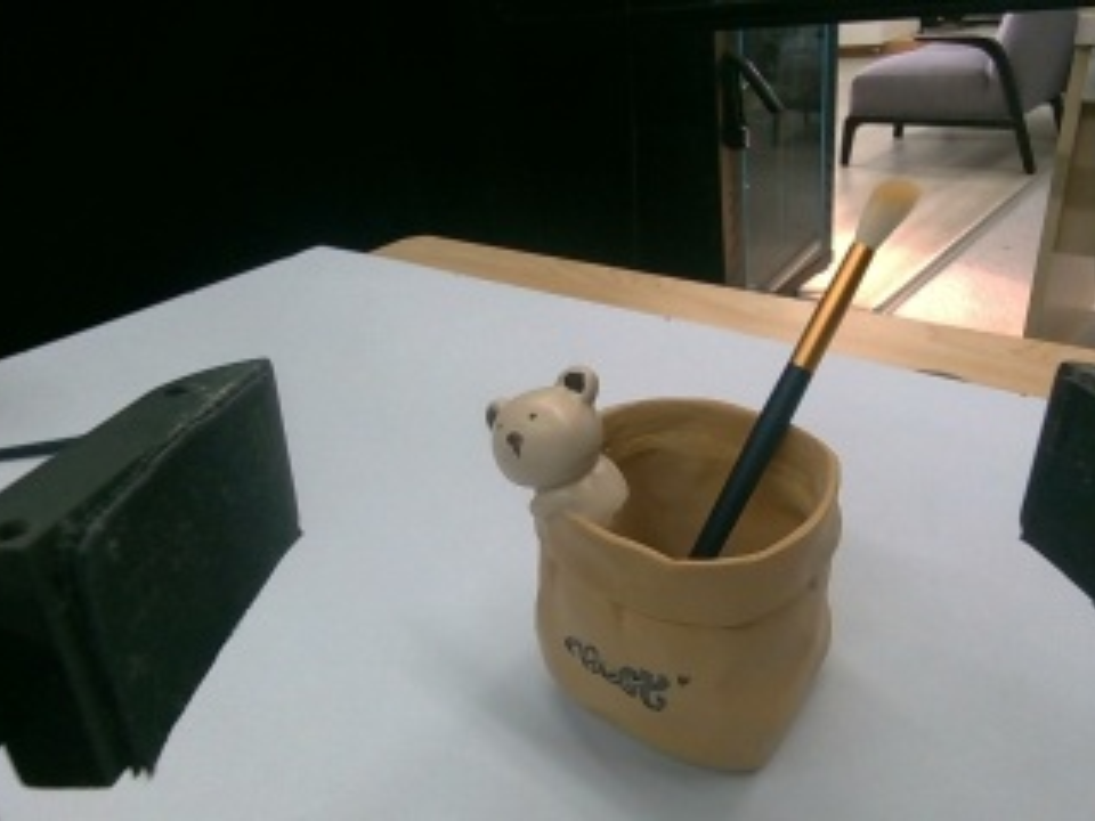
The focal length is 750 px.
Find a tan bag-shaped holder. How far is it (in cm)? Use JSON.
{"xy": [682, 641], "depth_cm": 17.4}
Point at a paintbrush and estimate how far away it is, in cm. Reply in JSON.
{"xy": [894, 196], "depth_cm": 19.2}
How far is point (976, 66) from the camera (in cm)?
282.6
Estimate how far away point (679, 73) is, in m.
1.41
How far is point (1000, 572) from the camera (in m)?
0.25
